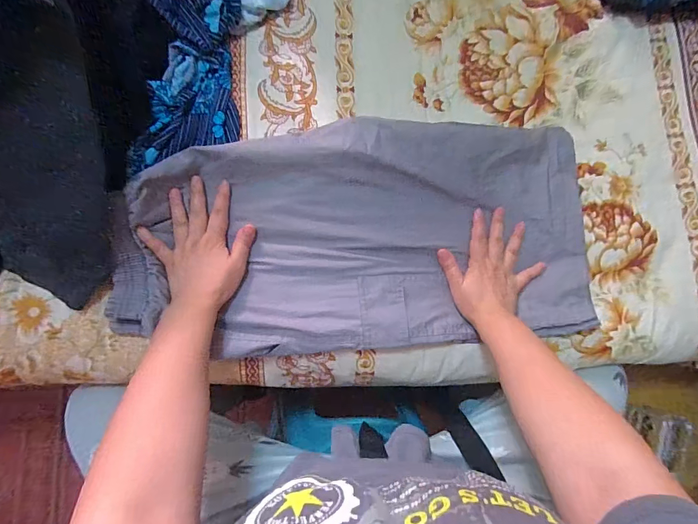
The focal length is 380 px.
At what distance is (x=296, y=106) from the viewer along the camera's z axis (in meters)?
0.495

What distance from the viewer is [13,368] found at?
42.6cm

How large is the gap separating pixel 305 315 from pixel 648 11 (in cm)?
67.5

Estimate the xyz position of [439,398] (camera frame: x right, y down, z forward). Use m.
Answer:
(0.193, 0.289, 0.810)

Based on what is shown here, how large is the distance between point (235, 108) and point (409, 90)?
0.774ft

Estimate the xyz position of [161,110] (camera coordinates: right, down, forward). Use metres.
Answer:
(-0.221, -0.178, 0.450)

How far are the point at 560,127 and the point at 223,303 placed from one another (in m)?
0.500

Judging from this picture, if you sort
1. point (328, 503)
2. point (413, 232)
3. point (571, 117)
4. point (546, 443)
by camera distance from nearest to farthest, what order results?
point (328, 503), point (546, 443), point (413, 232), point (571, 117)

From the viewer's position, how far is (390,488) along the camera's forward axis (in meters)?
0.288

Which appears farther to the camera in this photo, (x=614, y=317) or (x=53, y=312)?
(x=614, y=317)

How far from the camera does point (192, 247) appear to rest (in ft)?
1.486

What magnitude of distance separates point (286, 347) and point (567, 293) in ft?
1.219

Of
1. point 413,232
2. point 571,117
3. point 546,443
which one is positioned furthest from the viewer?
point 571,117

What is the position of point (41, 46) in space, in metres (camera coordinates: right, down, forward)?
(-0.273, -0.191, 0.340)

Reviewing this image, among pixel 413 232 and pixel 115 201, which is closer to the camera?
pixel 115 201

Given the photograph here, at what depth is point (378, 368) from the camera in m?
0.490

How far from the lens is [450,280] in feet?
1.626

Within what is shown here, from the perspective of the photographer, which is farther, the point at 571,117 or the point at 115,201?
the point at 571,117

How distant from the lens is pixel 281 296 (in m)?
0.459

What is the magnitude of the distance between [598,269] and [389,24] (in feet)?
1.457

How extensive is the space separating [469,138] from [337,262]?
0.767 feet

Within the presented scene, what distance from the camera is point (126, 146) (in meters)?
0.432

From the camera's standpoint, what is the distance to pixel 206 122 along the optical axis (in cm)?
46.4
